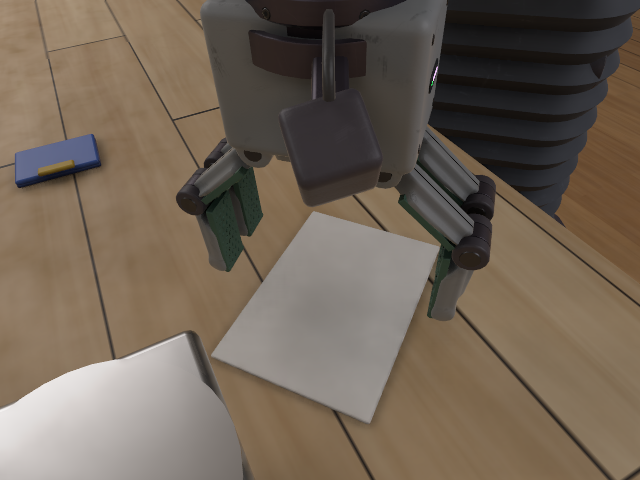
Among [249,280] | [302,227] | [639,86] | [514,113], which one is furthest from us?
[639,86]

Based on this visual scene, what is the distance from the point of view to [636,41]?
2400mm

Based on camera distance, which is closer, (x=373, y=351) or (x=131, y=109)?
(x=373, y=351)

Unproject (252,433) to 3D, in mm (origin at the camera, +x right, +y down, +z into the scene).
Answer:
(-35, 101, 244)

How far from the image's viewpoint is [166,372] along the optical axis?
0.646 ft

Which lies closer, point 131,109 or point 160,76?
point 131,109

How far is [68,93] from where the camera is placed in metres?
0.525

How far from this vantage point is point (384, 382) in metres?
0.258

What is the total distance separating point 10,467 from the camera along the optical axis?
17.2cm

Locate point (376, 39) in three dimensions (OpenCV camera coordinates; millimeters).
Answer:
(18, -63, 148)

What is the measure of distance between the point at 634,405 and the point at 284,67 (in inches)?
9.68

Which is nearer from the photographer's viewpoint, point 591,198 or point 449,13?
point 449,13

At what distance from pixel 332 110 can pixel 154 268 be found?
244 mm

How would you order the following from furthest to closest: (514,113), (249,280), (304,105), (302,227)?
(514,113) → (302,227) → (249,280) → (304,105)

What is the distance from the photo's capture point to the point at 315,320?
0.289 meters

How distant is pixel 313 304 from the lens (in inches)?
11.73

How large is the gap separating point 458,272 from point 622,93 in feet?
7.560

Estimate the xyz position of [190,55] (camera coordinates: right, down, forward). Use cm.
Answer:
(-16.2, -23.1, 58.5)

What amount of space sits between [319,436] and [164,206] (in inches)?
8.88

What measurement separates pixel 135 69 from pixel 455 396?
517mm

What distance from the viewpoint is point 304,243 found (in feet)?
1.106

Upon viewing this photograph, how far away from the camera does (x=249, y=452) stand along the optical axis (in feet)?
0.777

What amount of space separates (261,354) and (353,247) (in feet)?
0.338
